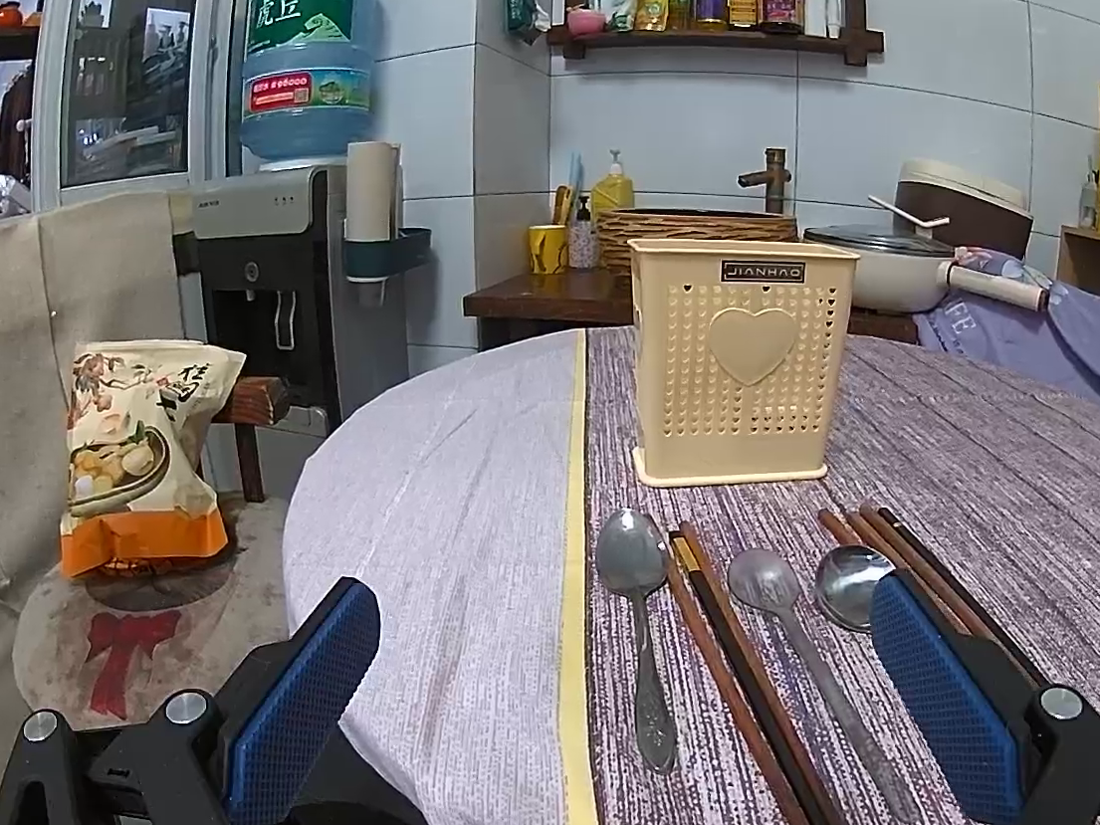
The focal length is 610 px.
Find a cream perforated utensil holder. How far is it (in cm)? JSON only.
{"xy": [740, 323], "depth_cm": 36.6}
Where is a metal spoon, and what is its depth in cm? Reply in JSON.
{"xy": [629, 548], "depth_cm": 30.1}
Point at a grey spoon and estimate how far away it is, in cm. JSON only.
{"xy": [851, 570], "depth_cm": 27.1}
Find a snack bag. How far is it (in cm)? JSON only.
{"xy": [142, 404], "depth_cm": 44.9}
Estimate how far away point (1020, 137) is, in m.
1.138
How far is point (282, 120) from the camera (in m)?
0.856
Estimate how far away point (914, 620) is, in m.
0.089
